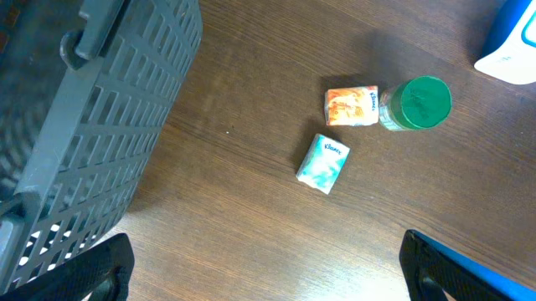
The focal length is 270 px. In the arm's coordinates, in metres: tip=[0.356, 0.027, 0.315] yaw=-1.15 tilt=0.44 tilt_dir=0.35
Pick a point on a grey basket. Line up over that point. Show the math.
Grey basket: pixel (75, 183)
Spot straight below the gripper: (261, 170)
Offset right in the picture ≈ -0.148 m
Offset up in the picture ≈ 0.006 m, ignoring height (the point only appears below the landing spot because of the viewpoint)
Picture right, in the arm's axes = (cos(yaw), sin(yaw)) = (cos(-1.15), sin(-1.15)) = (0.408, -0.913)
Picture up, in the arm's axes = (-sin(yaw), cos(yaw)) = (0.913, 0.408)
Move = offset right × picture right + offset up × picture up = -0.148 × (0.408, -0.913) + 0.006 × (0.913, 0.408) = (-0.055, 0.138) m
Target = tip + move = (0.356, 0.027) + (-0.055, 0.138) = (0.301, 0.165) m
Distance to move = √((-0.055)² + 0.138²) = 0.149 m
Lined up already (within 0.02 m)? 0.149 ≥ 0.02, so no
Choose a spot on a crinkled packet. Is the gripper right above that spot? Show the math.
Crinkled packet: pixel (324, 160)
Spot straight below the gripper: (261, 170)
Offset right in the picture ≈ 0.089 m
Offset up in the picture ≈ 0.017 m
Picture right, in the arm's axes = (cos(yaw), sin(yaw)) = (cos(-1.15), sin(-1.15)) = (0.408, -0.913)
Picture up, in the arm's axes = (-sin(yaw), cos(yaw)) = (0.913, 0.408)
Move = offset right × picture right + offset up × picture up = 0.089 × (0.408, -0.913) + 0.017 × (0.913, 0.408) = (0.052, -0.074) m
Target = tip + move = (0.356, 0.027) + (0.052, -0.074) = (0.408, -0.047) m
Distance to move = √(0.052² + (-0.074)²) = 0.090 m
Lined up (within 0.02 m)? 0.090 ≥ 0.02, so no
